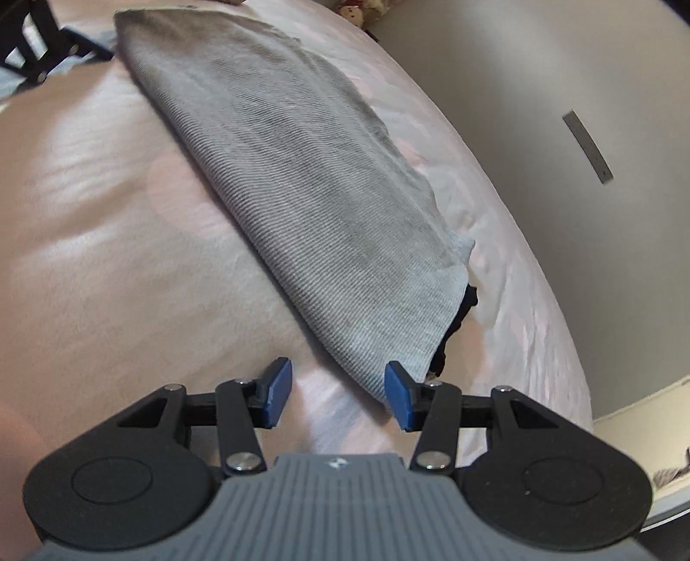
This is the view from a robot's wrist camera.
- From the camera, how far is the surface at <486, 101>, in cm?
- Around 146.3 cm.
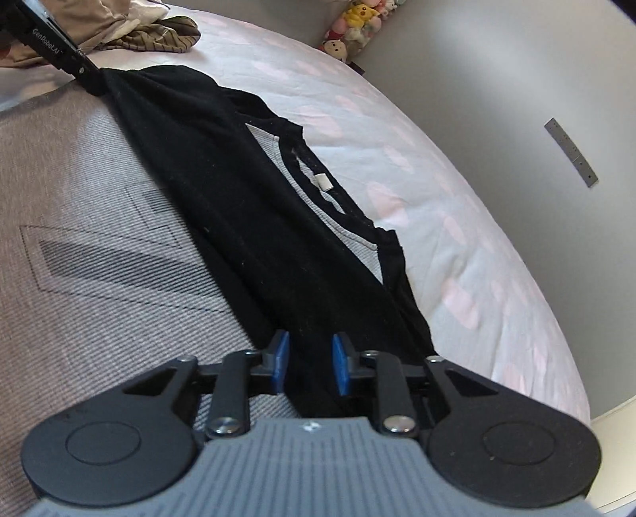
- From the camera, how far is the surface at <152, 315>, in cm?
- Around 13.3 cm.
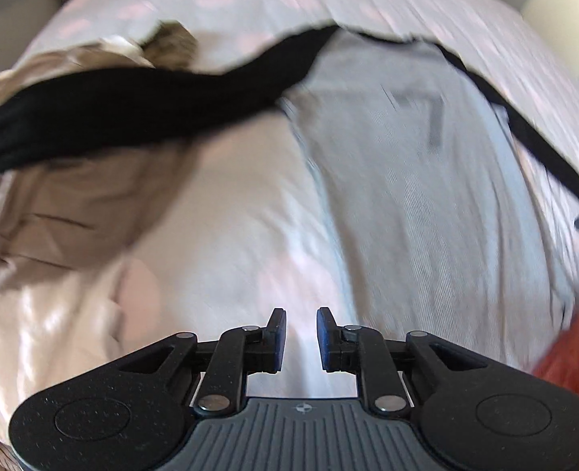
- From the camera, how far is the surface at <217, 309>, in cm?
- Around 23.5 cm.
